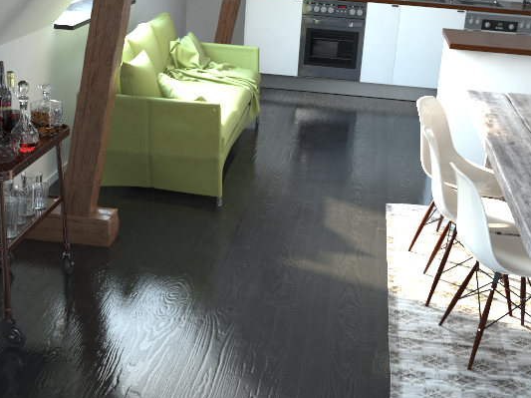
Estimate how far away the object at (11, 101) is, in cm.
363.8
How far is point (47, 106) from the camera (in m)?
3.799
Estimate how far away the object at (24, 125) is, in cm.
355.4
